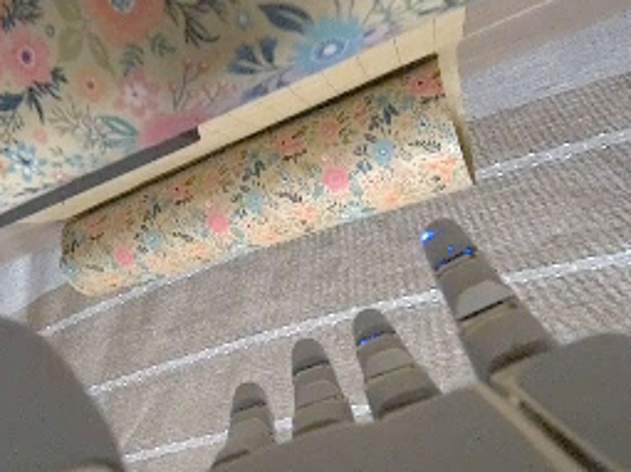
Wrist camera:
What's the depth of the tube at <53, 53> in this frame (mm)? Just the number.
135

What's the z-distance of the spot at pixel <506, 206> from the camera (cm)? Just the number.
63.8

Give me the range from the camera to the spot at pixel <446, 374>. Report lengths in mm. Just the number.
660

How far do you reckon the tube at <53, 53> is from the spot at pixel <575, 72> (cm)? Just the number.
58.5

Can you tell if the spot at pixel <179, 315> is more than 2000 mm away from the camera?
No.

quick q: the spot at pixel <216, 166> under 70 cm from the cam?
Yes.

